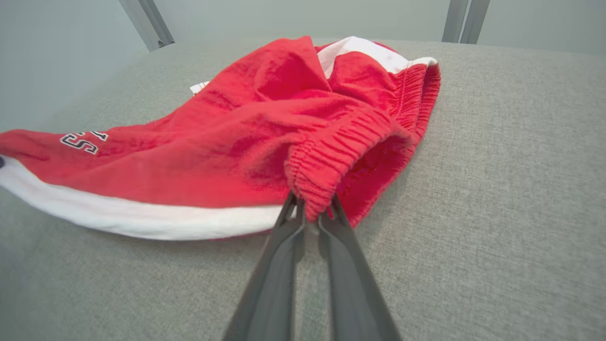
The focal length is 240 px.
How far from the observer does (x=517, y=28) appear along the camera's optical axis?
47.1 centimetres

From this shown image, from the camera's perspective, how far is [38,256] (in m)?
0.20

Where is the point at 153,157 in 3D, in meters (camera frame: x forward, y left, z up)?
(0.154, 0.096, 0.008)

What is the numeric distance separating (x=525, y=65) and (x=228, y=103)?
11.82 inches

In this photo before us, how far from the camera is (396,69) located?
0.663 feet

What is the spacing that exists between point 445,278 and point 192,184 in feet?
0.50

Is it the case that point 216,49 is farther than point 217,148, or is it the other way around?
point 216,49

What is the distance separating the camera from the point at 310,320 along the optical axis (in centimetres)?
12.8

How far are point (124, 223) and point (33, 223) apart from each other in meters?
0.18

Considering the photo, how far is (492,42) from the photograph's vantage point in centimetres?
50.8

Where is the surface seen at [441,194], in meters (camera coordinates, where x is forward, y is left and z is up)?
(0.155, -0.089, -0.016)

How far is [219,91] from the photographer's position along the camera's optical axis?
20.8 cm

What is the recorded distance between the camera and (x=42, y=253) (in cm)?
20.5

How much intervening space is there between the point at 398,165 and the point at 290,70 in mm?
116

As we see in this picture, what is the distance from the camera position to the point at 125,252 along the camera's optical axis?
0.593ft

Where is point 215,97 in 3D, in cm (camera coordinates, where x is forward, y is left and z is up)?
(21.1, 7.6, 6.4)

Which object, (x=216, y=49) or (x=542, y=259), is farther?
(x=216, y=49)

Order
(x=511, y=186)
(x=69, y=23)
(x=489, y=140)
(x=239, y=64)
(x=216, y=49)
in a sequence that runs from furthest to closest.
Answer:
(x=69, y=23), (x=216, y=49), (x=239, y=64), (x=489, y=140), (x=511, y=186)

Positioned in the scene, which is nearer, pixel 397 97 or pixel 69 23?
pixel 397 97

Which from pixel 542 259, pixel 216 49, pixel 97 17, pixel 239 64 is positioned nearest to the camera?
pixel 542 259

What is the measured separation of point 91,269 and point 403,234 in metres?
0.23

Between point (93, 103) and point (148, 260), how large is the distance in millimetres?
330

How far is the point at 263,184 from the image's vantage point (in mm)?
137
